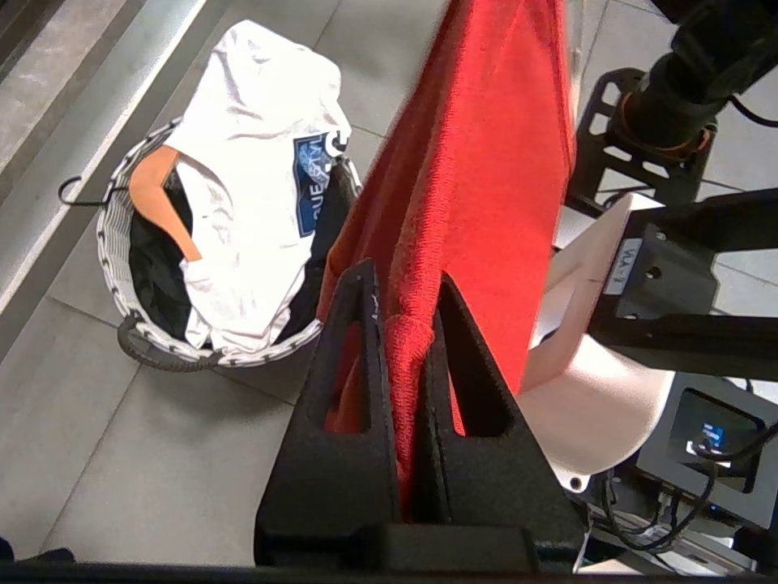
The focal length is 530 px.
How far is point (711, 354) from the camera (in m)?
0.256
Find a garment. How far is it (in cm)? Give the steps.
Pixel: (258, 136)
Opposite edges: (192, 343), (288, 40)
Apparent span = sqrt((288 - 192)^2 + (343 - 40)^2) = 318 px
Actual span ≈ 42.9 cm
Distance from the camera = focal length * actual span / apparent span = 530 * 42.9 / 318 = 71.5 cm
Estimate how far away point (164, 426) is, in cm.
97.6
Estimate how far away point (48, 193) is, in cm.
93.6
